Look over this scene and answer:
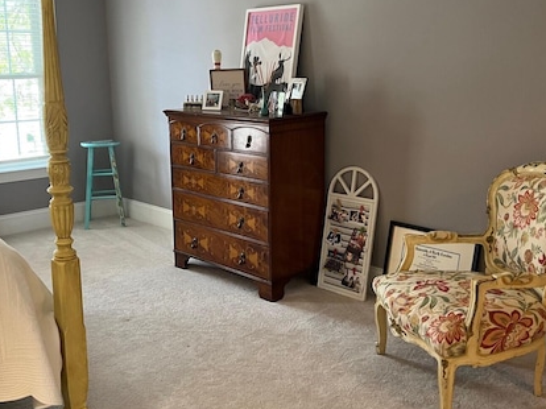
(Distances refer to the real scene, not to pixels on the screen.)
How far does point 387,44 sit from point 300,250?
1.26m

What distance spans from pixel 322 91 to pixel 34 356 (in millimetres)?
2282

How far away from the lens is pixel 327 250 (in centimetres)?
375

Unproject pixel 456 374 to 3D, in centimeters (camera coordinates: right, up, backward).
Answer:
(79, -73, -275)

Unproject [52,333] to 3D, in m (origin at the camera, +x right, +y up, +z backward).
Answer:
(-0.81, -0.47, -2.25)

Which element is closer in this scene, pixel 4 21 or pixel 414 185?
pixel 414 185

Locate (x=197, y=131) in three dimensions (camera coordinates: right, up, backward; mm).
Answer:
(-462, 446, -3735)

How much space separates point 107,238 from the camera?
4775mm

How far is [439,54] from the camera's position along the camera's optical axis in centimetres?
317

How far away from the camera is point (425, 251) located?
343 cm

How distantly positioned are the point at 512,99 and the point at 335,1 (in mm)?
1174

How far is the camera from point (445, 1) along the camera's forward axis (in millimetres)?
3102

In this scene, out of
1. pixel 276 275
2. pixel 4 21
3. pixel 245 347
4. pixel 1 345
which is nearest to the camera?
pixel 1 345

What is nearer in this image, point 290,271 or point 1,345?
point 1,345

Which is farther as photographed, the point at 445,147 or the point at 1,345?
the point at 445,147

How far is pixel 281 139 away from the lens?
11.2 ft

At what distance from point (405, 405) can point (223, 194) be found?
5.44ft

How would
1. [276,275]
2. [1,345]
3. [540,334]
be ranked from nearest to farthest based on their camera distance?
[1,345], [540,334], [276,275]

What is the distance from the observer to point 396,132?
3.43 m

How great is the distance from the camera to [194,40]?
4462mm

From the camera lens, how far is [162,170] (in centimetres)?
501

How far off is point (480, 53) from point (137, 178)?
3163 millimetres

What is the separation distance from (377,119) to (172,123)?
4.26ft
